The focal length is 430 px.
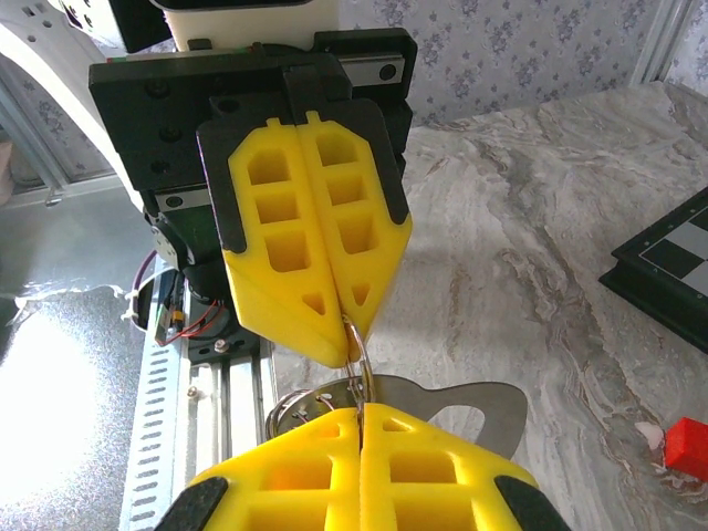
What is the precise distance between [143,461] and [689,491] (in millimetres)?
426

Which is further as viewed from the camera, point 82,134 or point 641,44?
point 641,44

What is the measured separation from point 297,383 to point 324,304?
313mm

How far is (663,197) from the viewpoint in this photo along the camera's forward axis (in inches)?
20.88

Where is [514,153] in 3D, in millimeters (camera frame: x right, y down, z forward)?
(231, -163, 623)

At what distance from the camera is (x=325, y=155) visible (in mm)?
123

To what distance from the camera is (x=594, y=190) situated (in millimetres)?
551

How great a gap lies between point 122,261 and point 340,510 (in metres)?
0.562

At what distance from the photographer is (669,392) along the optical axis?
0.362m

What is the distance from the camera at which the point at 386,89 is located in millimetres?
157

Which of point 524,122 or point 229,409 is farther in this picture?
point 524,122

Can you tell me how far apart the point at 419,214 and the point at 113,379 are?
1.270 feet

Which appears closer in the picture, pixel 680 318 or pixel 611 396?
pixel 611 396

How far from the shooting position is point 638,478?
32.0 cm

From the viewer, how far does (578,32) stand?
0.705 m

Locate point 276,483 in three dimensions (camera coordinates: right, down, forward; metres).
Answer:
(-0.013, 0.036, 0.071)

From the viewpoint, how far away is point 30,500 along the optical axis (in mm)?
349
